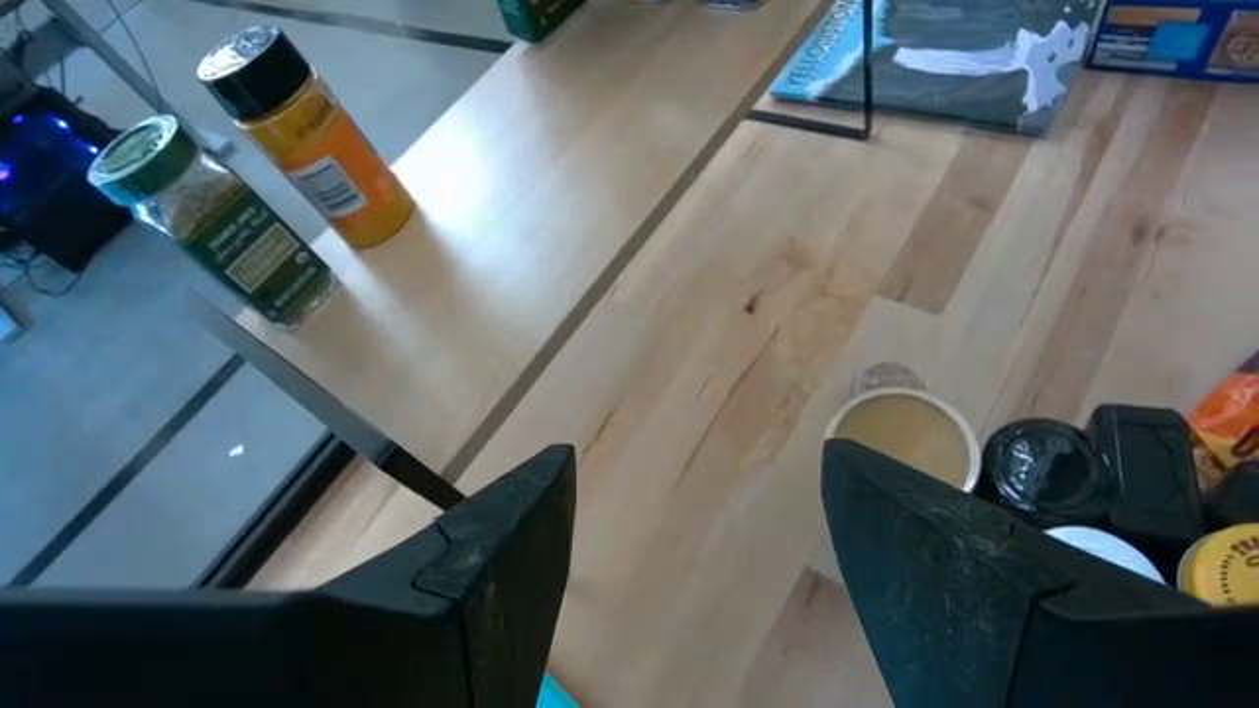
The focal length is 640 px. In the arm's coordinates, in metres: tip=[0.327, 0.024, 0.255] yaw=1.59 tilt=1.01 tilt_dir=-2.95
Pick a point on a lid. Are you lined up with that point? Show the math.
Lid: pixel (256, 69)
Spot straight below the gripper: (795, 704)
Offset right in the picture ≈ -0.193 m
Offset up in the picture ≈ 0.230 m
Picture right, in the arm's axes = (cos(yaw), sin(yaw)) = (cos(1.59), sin(1.59)) = (-0.019, 1.000)
Picture up, in the arm's axes = (-sin(yaw), cos(yaw)) = (-1.000, -0.019)
Move = offset right · picture right + offset up · picture up = -0.193 · (-0.019, 1.000) + 0.230 · (-1.000, -0.019) = (-0.226, -0.197) m
Goal = tip + move = (0.327, 0.024) + (-0.226, -0.197) = (0.101, -0.173) m
Distance to move = √((-0.226)² + (-0.197)²) = 0.300 m
Lined up (within 0.02 m)? 0.300 ≥ 0.02, so no
